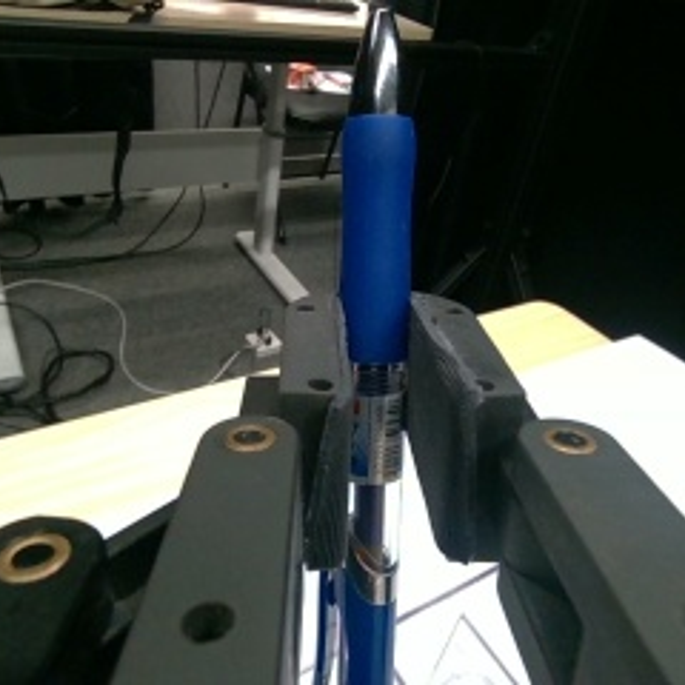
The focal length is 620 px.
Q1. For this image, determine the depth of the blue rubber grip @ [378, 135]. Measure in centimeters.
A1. 9.8 centimeters

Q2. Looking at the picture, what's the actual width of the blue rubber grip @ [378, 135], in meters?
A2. 0.011 meters

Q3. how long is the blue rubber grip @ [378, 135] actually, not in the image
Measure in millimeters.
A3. 39 millimeters

